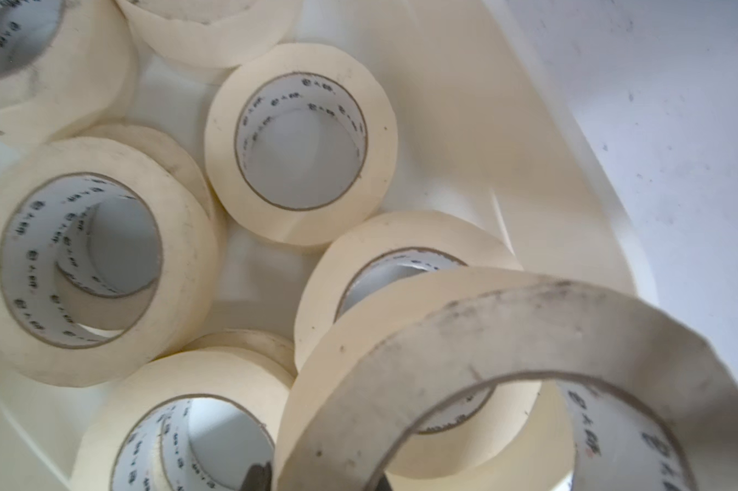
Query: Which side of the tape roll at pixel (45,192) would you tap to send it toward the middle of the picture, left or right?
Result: left
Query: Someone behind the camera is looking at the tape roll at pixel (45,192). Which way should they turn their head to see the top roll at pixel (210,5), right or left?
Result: right
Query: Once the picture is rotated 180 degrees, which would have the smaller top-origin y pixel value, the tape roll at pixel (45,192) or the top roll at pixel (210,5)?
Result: the tape roll
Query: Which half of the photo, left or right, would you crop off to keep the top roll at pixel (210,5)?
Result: right
